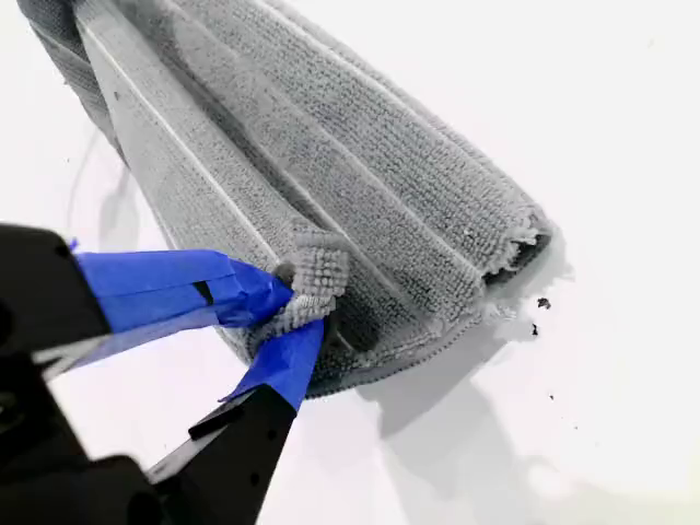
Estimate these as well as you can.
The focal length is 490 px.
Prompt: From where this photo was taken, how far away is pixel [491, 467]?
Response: 162 millimetres.

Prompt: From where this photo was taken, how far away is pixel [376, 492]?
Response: 188 millimetres.

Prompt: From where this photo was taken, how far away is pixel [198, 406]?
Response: 250 millimetres.

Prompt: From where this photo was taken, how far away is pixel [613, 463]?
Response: 141 millimetres.

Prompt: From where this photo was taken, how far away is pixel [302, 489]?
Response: 209 millimetres.

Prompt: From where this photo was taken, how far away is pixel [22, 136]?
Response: 373 millimetres.

